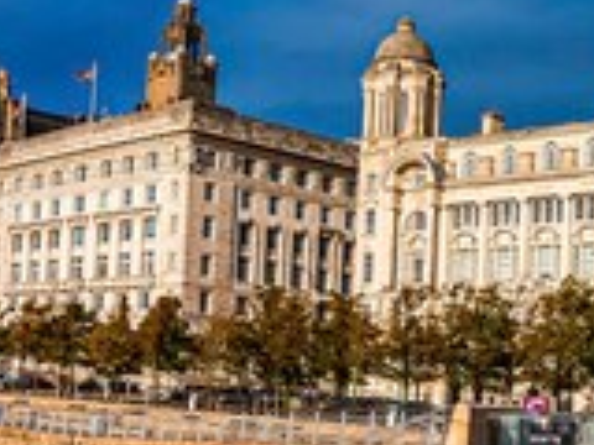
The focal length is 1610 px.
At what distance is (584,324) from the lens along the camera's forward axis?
74679mm

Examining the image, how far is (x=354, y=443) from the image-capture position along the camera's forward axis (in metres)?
36.9

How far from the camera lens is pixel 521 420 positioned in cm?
3782

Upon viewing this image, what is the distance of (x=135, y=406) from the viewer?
77718 millimetres

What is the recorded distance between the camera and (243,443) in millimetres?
46982

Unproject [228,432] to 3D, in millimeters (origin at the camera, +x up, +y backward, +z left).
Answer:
(-6594, -51191, 2166)

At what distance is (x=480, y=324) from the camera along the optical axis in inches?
3079

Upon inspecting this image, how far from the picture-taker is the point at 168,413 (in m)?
68.5

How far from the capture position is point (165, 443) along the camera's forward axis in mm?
50585

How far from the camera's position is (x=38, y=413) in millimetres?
64570
